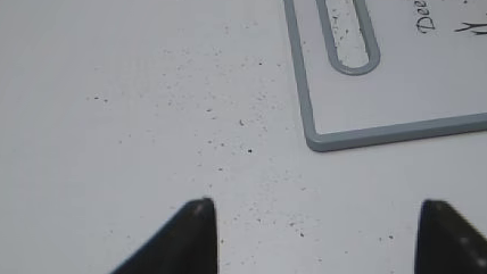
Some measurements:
**Question:** Compute the distance from the fingertips to the grey-rimmed board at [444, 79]. Tell me briefly.
**Answer:** 31.5 centimeters away.

